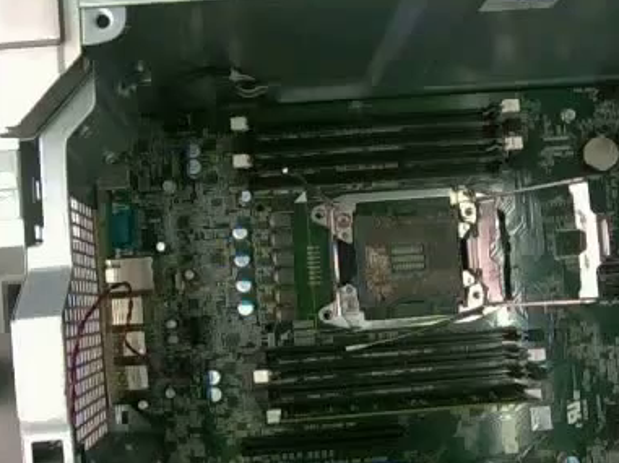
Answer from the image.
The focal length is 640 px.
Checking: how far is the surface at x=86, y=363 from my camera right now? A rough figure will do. Maybe 27 centimetres.
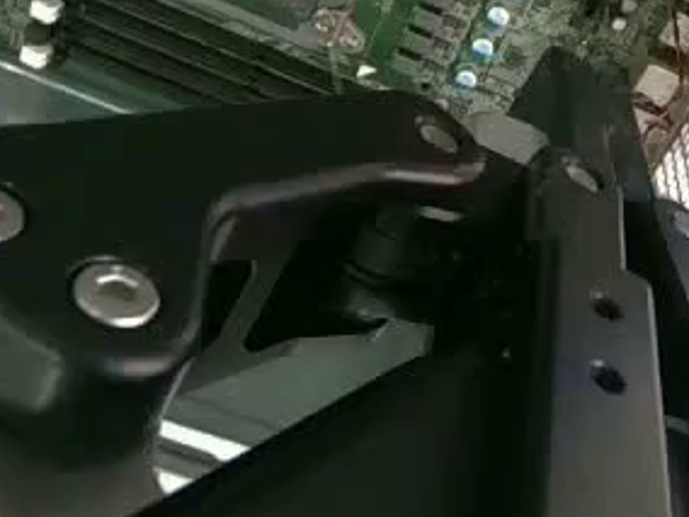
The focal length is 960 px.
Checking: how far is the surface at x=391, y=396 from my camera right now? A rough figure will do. Maybe 8 centimetres.
